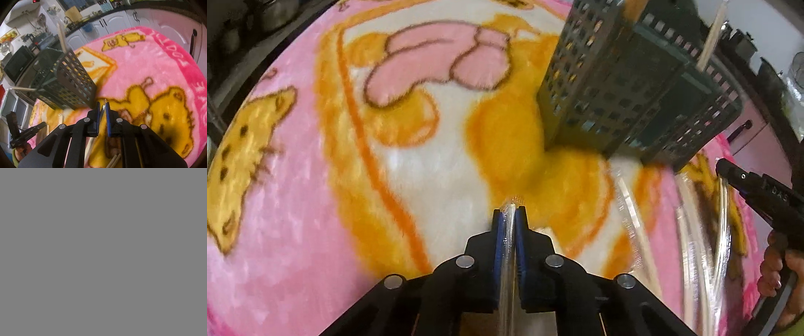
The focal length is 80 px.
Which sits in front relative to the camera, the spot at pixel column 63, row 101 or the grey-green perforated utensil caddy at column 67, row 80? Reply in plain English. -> Going with the grey-green perforated utensil caddy at column 67, row 80.
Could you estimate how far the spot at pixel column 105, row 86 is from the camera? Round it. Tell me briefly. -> Roughly 20 cm.
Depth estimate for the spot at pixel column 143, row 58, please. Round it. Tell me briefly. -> Looks like 20 cm.
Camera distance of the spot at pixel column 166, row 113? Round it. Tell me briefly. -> Looks like 10 cm.
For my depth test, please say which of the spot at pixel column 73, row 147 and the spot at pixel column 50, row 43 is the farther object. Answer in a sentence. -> My answer is the spot at pixel column 50, row 43.
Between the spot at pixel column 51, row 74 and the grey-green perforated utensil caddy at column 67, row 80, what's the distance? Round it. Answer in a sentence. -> They're about 7 cm apart.
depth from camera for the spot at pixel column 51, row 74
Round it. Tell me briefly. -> About 15 cm from the camera.
